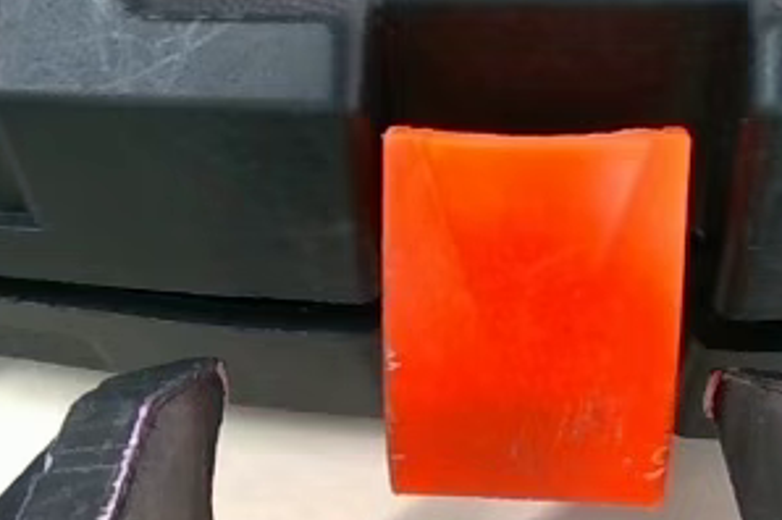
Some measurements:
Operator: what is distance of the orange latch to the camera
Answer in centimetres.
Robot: 10cm
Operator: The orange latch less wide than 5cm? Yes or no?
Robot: yes
